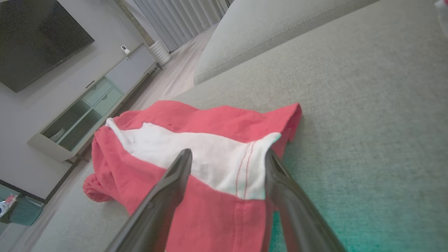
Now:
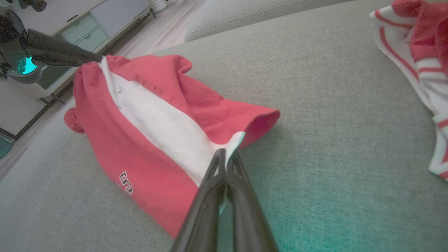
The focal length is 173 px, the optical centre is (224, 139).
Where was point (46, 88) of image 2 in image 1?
[70, 150]
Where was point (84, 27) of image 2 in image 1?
[101, 90]
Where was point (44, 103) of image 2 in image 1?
[70, 164]
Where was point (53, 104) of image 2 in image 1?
[77, 163]
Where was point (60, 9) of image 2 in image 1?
[78, 79]
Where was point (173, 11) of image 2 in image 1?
[177, 61]
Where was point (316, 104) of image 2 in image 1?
[407, 129]
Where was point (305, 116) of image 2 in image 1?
[398, 149]
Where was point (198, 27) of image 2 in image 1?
[205, 69]
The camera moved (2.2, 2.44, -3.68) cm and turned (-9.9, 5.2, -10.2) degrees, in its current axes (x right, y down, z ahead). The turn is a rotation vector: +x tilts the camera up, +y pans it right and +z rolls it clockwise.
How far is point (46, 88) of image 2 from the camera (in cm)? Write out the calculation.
In image 1: (70, 150)
Lens distortion: too large to triangulate
Depth by eye ≈ 157.3 cm
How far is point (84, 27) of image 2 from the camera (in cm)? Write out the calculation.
In image 1: (101, 90)
Lens distortion: too large to triangulate
Depth by eye ≈ 178.2 cm
